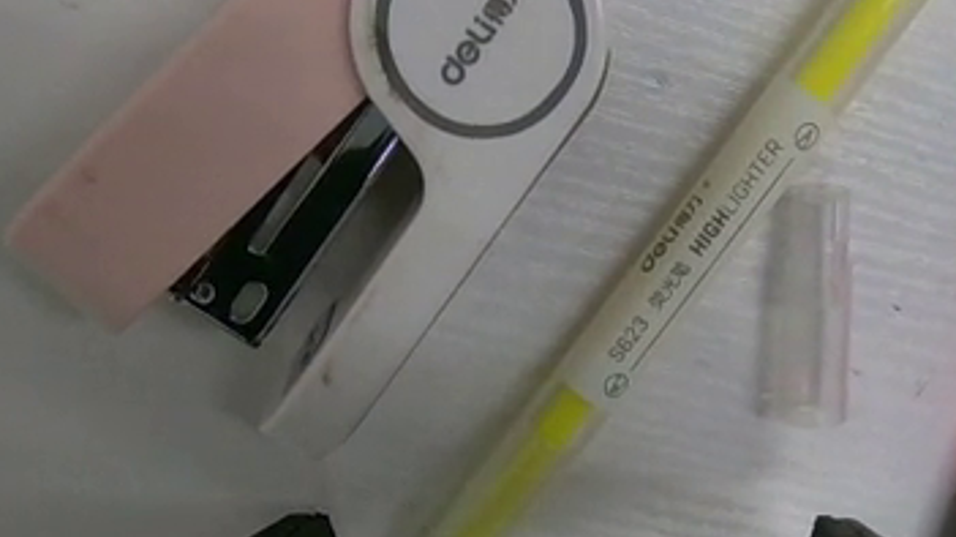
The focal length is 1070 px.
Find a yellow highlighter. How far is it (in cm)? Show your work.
Pixel: (777, 140)
Endpoints: (673, 204), (731, 249)
Size in pixels = √((731 - 673)² + (249 - 204)²) = 73 px
Physical size ≈ 1.0 cm
Depth = focal length · physical size / size in pixels = 1070 · 1.0 / 73 = 14.7 cm
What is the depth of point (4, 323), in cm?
13.4
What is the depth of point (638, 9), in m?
0.134
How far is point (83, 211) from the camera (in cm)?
11.2
